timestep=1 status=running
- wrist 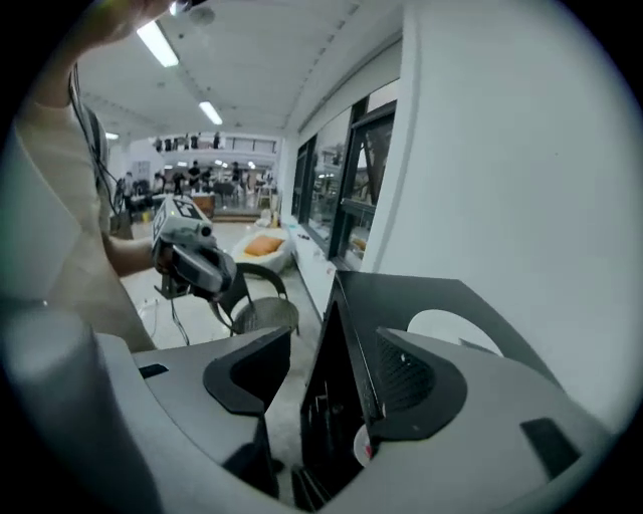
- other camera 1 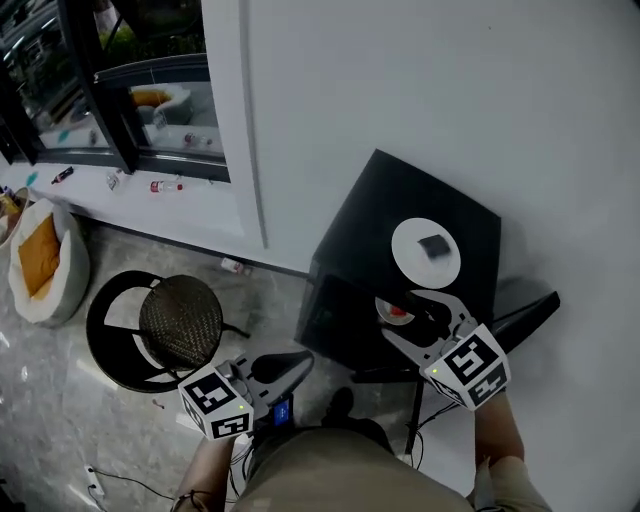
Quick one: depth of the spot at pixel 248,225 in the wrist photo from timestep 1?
~370.7 centimetres.
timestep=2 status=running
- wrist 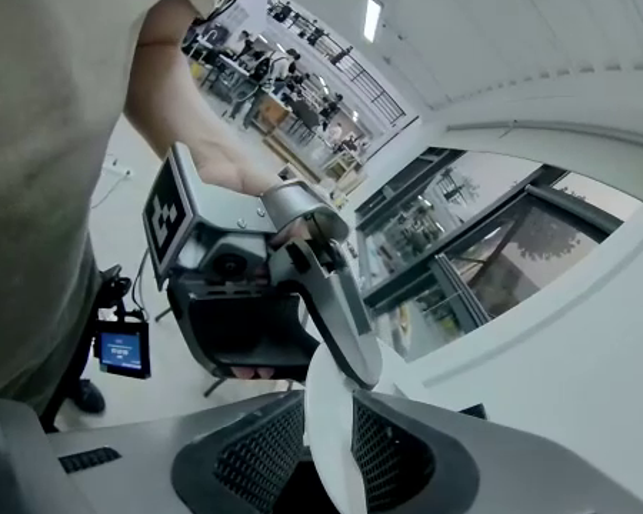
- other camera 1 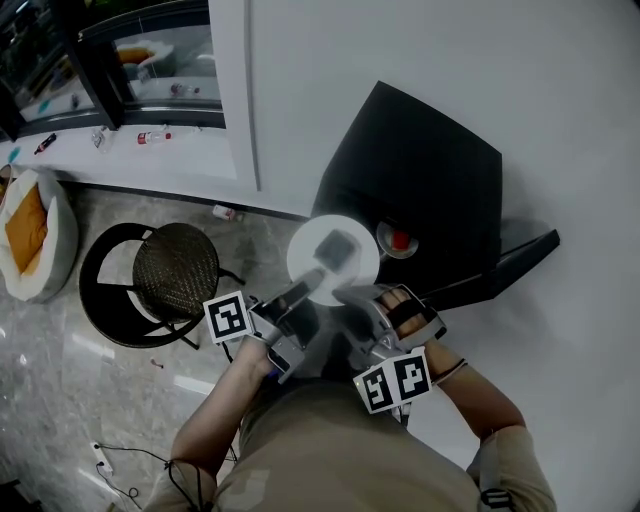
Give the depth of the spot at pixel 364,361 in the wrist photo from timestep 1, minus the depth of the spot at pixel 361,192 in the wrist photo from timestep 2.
-361.8 centimetres.
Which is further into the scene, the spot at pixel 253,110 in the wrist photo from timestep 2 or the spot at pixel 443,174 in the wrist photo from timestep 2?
The spot at pixel 253,110 in the wrist photo from timestep 2.
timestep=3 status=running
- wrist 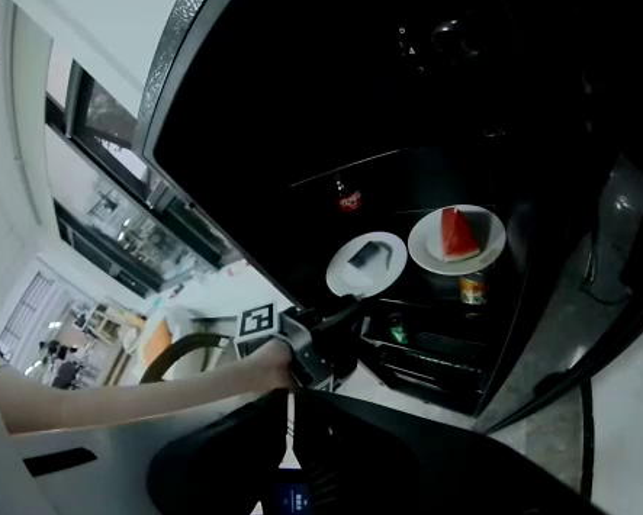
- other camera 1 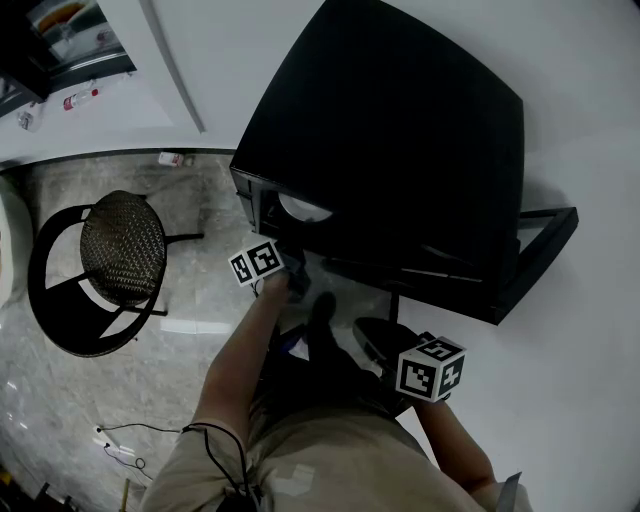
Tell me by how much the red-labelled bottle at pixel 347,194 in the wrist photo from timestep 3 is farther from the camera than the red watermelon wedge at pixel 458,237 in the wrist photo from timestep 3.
~12.4 centimetres.
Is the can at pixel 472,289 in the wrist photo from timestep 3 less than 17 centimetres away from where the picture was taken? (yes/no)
No.
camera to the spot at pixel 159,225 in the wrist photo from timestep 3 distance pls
~131.2 centimetres.
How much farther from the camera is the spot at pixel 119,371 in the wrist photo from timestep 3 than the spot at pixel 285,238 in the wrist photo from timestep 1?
44.5 centimetres.
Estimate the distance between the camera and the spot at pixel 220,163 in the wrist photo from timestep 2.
~14.9 centimetres.
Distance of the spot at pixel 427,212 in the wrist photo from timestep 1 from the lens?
~44.4 centimetres.
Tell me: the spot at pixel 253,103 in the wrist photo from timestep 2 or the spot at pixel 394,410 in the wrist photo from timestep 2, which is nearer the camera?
The spot at pixel 394,410 in the wrist photo from timestep 2.
